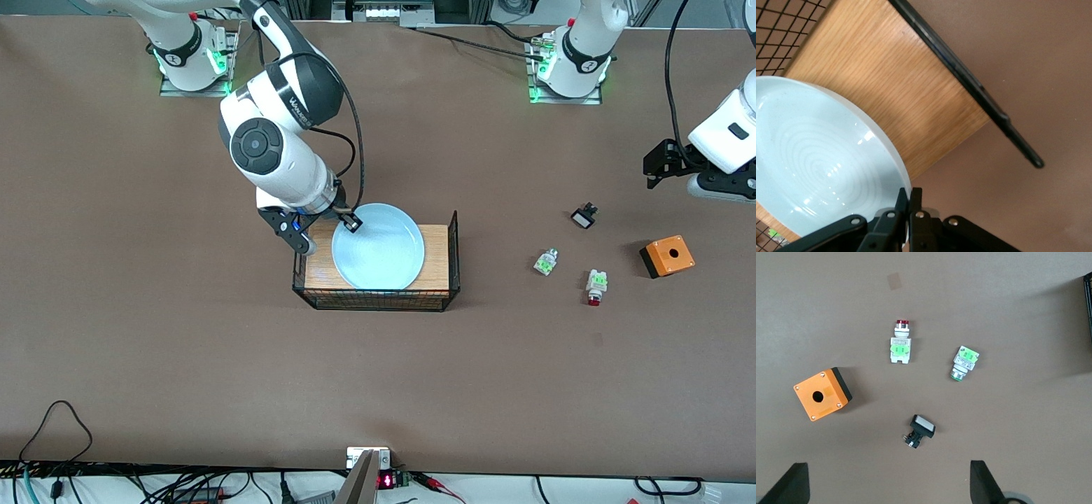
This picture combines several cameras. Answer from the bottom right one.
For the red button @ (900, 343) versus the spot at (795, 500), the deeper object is the red button @ (900, 343).
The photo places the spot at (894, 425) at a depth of 57 cm.
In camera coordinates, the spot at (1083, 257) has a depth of 50 cm.
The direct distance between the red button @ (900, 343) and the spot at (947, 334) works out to 9 cm.
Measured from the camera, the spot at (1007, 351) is 54 cm away.
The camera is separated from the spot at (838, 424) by 58 cm.
